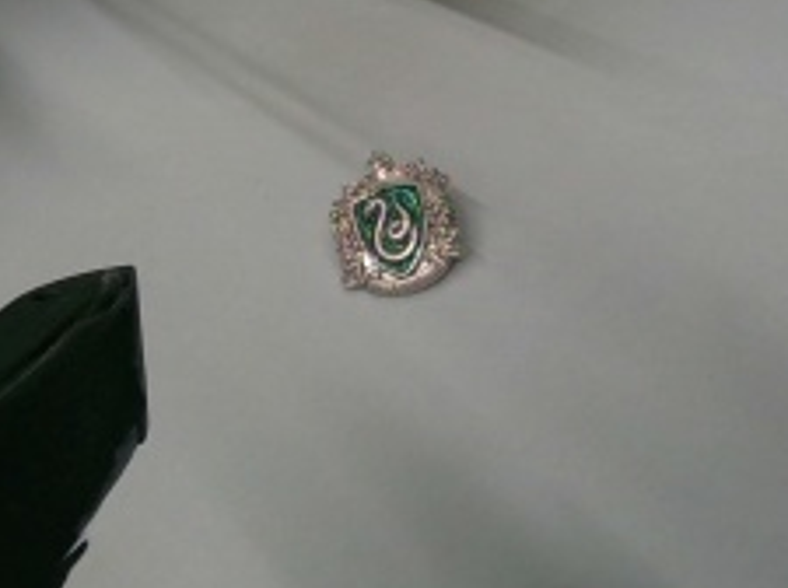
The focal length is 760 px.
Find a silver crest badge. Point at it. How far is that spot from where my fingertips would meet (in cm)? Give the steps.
Where the fingertips would meet: pixel (485, 292), depth ≈ 11.2 cm
Silver crest badge: pixel (394, 222), depth ≈ 19.8 cm
Forward = object depth - fingertip depth = 19.8 - 11.2 = 8.6 cm
Right of the fingertips ≈ -1.7 cm
Down from the fingertips ≈ -1.2 cm
Total distance = √(forward² + right² + down²) = √(8.6² + (-1.7)² + (-1.2)²) = 8.8 cm
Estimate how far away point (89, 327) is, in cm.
7.5
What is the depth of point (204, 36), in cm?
28.8
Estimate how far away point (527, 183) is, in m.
0.207
